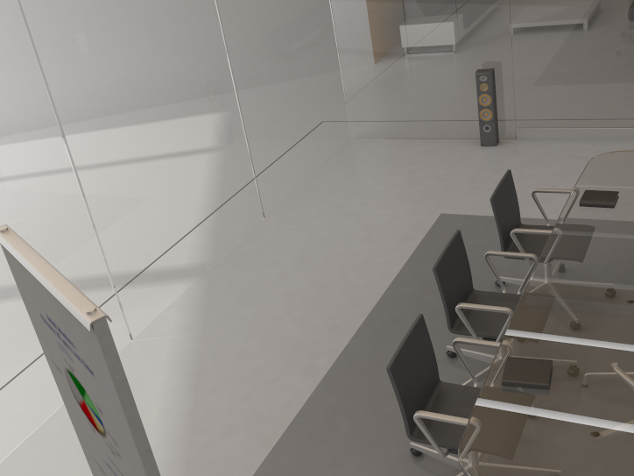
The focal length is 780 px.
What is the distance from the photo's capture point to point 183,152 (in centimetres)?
571

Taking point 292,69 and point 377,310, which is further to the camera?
point 292,69

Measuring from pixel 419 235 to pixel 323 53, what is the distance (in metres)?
2.44

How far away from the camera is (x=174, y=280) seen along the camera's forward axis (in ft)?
18.7

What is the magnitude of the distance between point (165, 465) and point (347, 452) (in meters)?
0.99

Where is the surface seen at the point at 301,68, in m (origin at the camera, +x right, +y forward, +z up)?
(-0.14, 7.17, 1.55)

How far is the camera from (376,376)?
4529 mm

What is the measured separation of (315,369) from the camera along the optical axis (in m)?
4.70

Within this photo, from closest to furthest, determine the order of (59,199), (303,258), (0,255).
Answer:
(0,255), (59,199), (303,258)

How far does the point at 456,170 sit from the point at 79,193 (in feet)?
11.5

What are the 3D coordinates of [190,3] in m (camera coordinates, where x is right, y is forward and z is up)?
(-0.93, 5.66, 1.71)

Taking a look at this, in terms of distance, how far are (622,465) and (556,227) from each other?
70.6 inches

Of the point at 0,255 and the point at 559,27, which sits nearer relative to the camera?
the point at 0,255

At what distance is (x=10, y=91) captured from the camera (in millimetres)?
4288

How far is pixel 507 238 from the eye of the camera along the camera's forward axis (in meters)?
4.72

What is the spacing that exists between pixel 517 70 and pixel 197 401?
4.30 meters

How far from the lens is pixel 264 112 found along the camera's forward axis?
6.65 metres

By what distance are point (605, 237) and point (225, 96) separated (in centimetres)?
321

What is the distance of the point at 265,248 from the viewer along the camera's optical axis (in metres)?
6.26

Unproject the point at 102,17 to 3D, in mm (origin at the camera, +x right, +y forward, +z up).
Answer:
(-1361, 4883, 1396)

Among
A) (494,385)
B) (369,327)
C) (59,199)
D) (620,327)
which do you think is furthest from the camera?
(369,327)

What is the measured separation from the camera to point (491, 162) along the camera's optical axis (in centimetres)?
701

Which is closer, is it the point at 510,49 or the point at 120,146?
the point at 120,146
